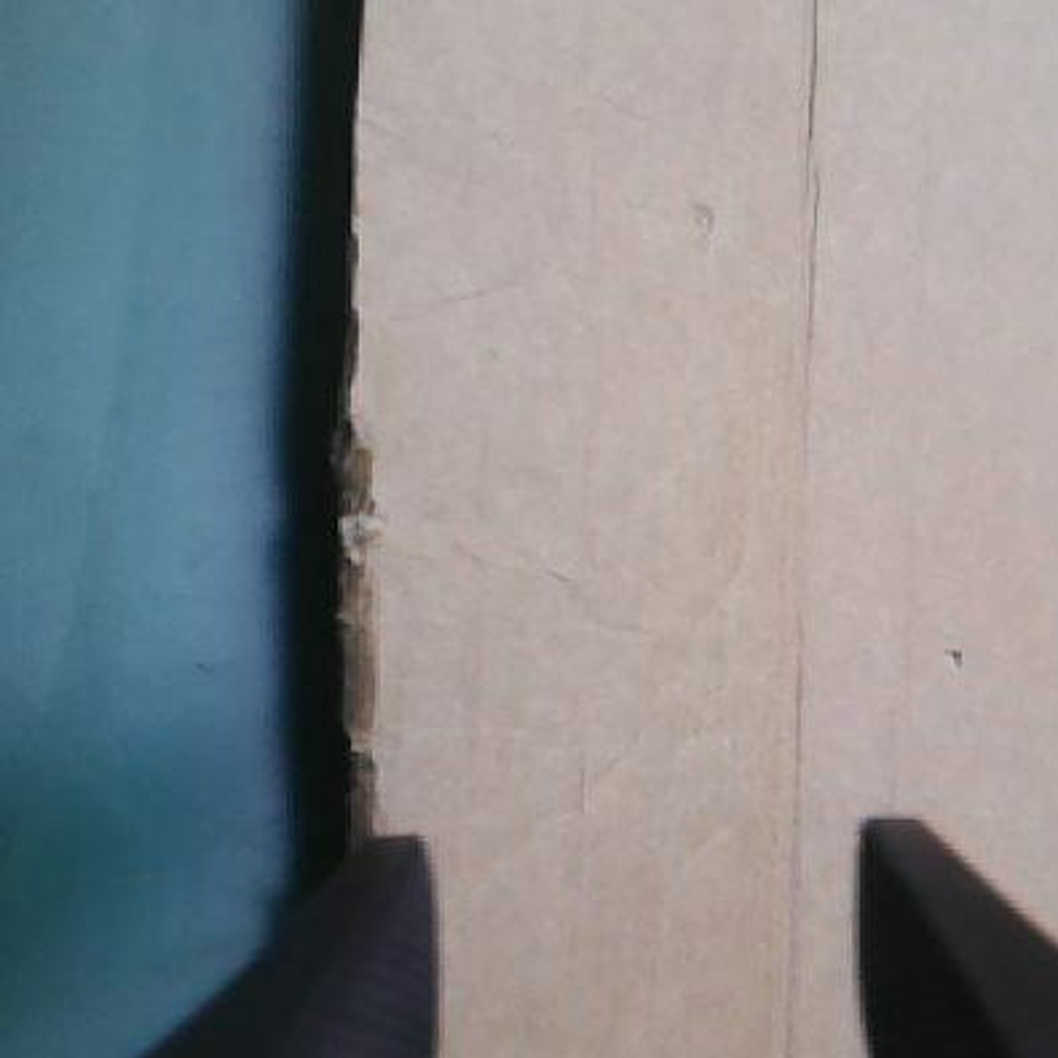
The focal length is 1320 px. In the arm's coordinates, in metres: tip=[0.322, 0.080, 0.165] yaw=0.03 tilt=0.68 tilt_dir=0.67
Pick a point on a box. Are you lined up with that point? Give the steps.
Box: pixel (858, 537)
Where the gripper would land if it went straight down: (292, 806)
Offset right in the picture: about 0.119 m
Offset up in the picture: about 0.042 m
Picture right, in the arm's axes = (cos(yaw), sin(yaw)) = (cos(0.03), sin(0.03)) = (1.000, 0.030)
Picture up, in the arm's axes = (-sin(yaw), cos(yaw)) = (-0.030, 1.000)
Move = offset right * picture right + offset up * picture up = 0.119 * (1.000, 0.030) + 0.042 * (-0.030, 1.000) = (0.118, 0.046) m
Target = tip + move = (0.322, 0.080) + (0.118, 0.046) = (0.440, 0.126) m
Length of the move = sqrt(0.118^2 + 0.046^2) = 0.127 m
Lined up (within 0.02 m)? 0.127 >= 0.02, so no
